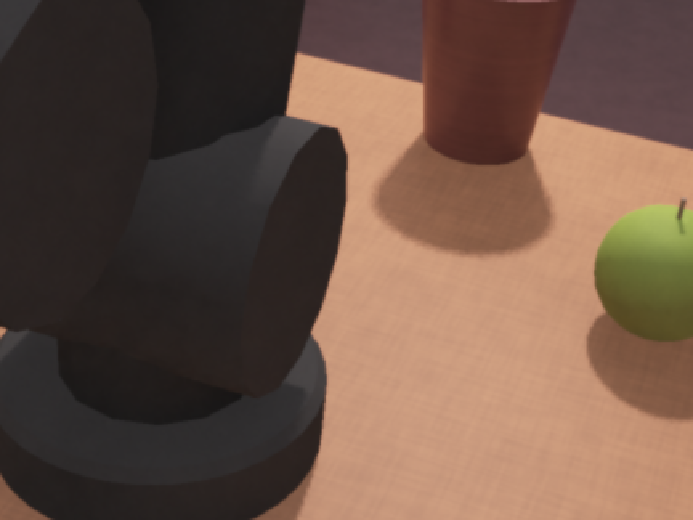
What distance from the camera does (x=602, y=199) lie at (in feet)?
2.292

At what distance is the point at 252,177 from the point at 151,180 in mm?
32

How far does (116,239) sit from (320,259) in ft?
0.347

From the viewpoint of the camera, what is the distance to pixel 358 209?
0.669 m

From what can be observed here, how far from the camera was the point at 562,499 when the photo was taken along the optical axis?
50.1cm

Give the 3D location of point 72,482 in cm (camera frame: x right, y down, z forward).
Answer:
(-9.4, 7.6, 45.1)

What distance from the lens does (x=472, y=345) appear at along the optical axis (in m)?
0.579

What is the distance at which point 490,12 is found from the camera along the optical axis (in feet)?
2.159

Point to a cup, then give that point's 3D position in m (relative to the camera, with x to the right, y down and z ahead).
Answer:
(490,45), at (0.074, -0.110, 0.670)

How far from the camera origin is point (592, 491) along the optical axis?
1.661 ft

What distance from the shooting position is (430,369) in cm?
56.3

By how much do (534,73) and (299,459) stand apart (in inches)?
11.52

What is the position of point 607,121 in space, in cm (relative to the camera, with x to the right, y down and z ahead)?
(58.5, -31.2, 292.0)

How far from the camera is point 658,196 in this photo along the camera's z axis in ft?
2.318
